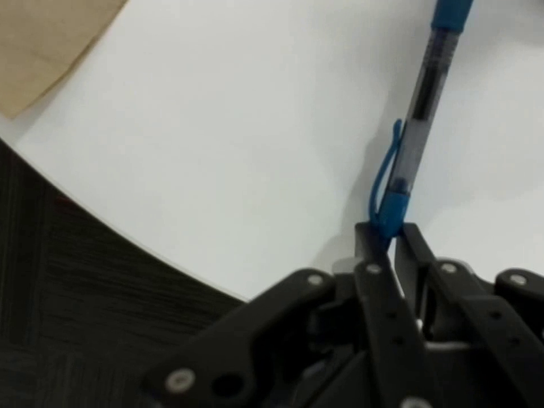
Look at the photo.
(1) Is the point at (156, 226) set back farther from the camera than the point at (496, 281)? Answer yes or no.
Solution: yes
